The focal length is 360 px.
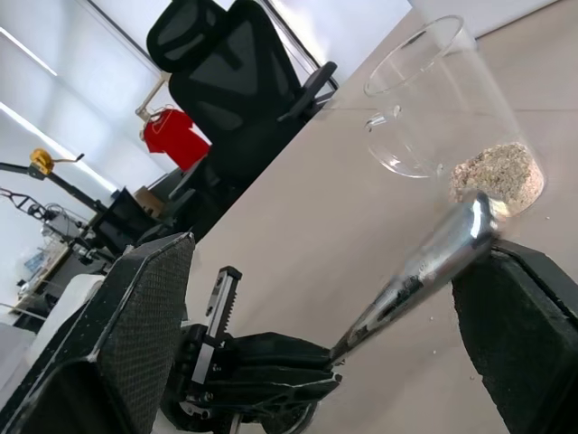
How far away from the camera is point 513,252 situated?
0.074m

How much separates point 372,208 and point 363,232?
0.095 ft

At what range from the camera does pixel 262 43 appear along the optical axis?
3.193ft

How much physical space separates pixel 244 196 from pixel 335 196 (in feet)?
0.924

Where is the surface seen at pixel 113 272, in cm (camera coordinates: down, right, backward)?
(1.1, -3.4, -7.1)

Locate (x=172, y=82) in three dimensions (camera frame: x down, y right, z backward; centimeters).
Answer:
(-41.3, -34.9, -110.1)

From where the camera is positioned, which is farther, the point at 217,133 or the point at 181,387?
the point at 217,133

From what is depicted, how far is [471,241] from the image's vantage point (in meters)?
0.076

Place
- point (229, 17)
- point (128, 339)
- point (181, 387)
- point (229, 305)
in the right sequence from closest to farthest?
point (128, 339) → point (181, 387) → point (229, 305) → point (229, 17)

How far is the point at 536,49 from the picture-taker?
0.319 meters

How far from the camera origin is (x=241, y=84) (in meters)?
1.054

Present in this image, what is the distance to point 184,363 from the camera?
160 mm

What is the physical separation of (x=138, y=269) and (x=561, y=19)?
419 millimetres

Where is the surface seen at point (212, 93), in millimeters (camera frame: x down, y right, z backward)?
(-374, -220, -1091)

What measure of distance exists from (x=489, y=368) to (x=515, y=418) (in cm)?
1.0

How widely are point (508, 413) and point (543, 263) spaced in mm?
31

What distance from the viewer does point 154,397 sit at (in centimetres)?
7.1

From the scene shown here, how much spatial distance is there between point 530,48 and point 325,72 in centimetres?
66.0

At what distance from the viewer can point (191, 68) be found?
1.062 meters

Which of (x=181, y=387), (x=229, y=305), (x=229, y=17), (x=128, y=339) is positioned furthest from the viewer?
(x=229, y=17)

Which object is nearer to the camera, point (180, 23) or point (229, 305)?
point (229, 305)

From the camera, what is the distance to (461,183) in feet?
0.835

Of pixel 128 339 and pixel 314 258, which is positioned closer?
pixel 128 339
